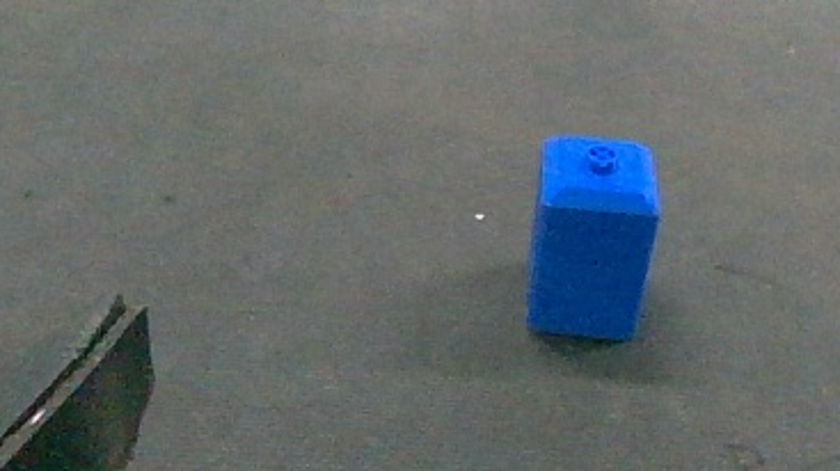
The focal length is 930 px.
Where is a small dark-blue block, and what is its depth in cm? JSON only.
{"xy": [598, 213], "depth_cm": 34.4}
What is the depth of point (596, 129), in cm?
51.8
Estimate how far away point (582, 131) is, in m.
0.515
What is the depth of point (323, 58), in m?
0.578
